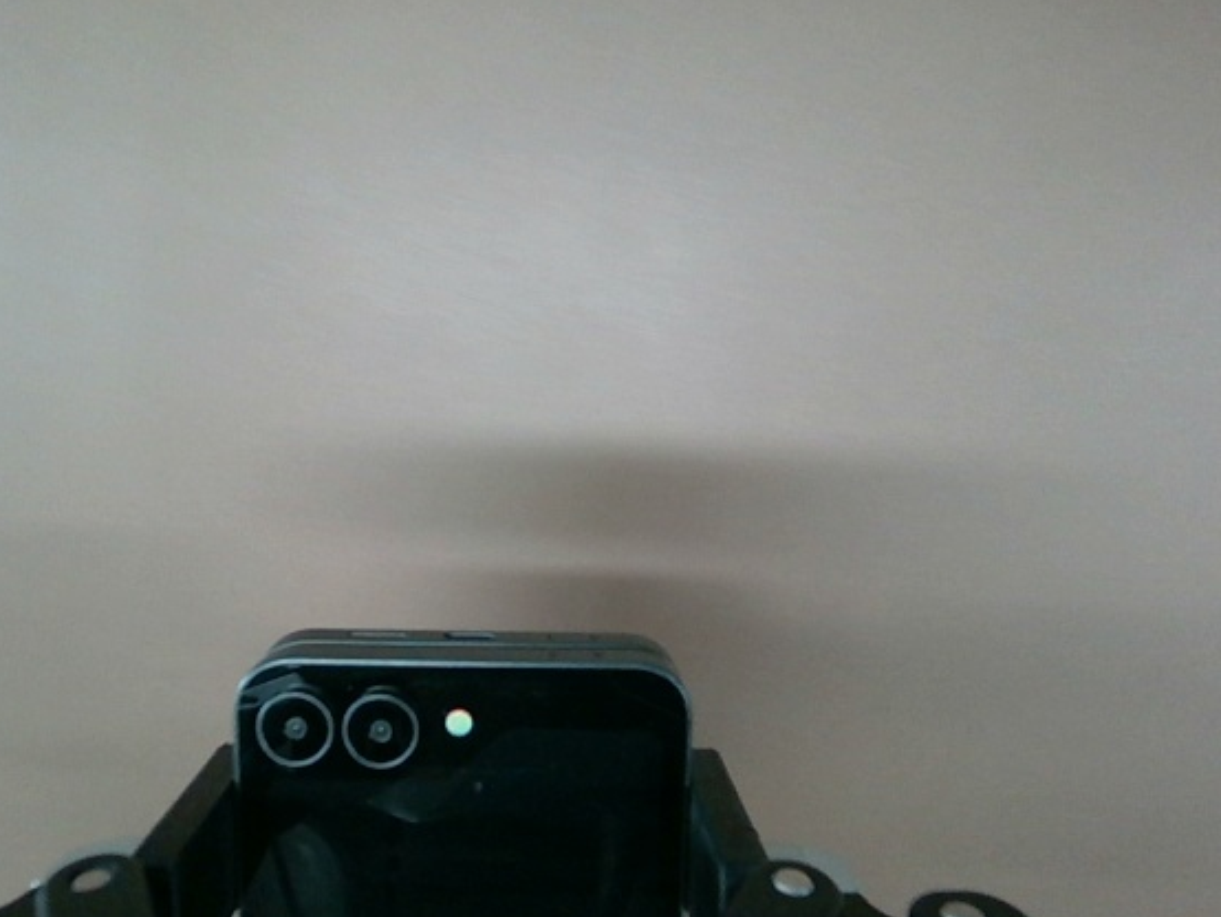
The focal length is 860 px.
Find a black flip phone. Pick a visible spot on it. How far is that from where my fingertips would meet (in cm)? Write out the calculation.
Where the fingertips would meet: pixel (469, 780), depth ~ 16.4 cm
Black flip phone: pixel (463, 799), depth ~ 13.0 cm
Forward = object depth - fingertip depth = 13.0 - 16.4 = -3.4 cm
Right of the fingertips ~ 0.1 cm
Down from the fingertips ~ -1.0 cm
Distance = sqrt(forward**2 + right**2 + down**2) = sqrt((-3.4)**2 + 0.1**2 + (-1.0)**2) = 3.5 cm
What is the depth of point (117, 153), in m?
0.289
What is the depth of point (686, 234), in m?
0.275
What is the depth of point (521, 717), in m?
0.129
